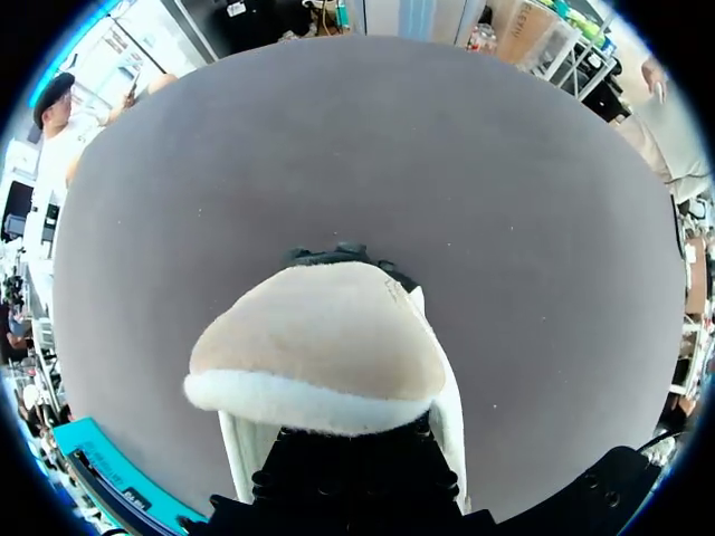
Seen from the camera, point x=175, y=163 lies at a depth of 17.0 cm.
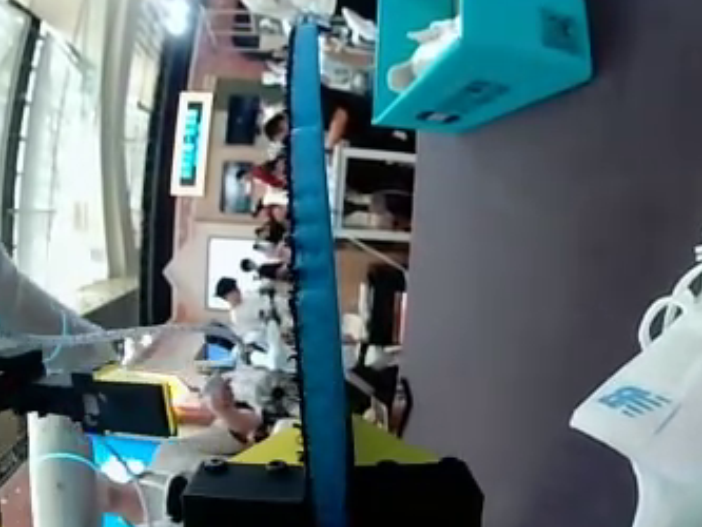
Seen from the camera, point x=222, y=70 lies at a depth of 624.1 cm.
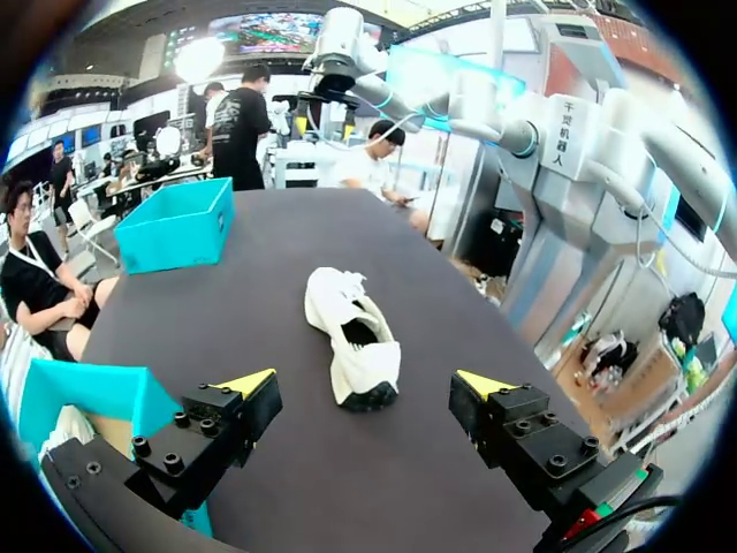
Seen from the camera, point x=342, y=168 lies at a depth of 151.8 cm.
